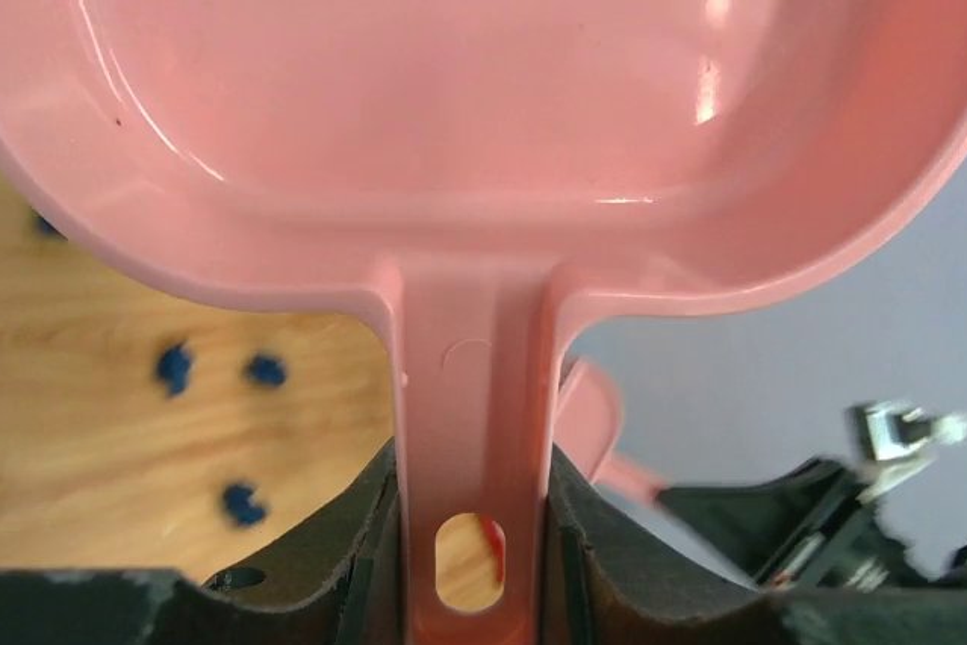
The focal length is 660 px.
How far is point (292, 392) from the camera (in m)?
0.628
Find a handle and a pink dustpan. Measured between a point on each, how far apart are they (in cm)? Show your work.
Handle: at (474, 356), depth ≈ 10.2 cm
Pink dustpan: at (488, 173), depth ≈ 11.4 cm
Gap across the image ≈ 3.2 cm
Depth gap = 11.4 − 10.2 = 1.2 cm
Straight-line distance = √(gap across the image² + depth gap²) = √(3.2² + 1.2²) = 3.4 cm
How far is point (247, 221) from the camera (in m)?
0.112
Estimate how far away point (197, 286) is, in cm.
9.4
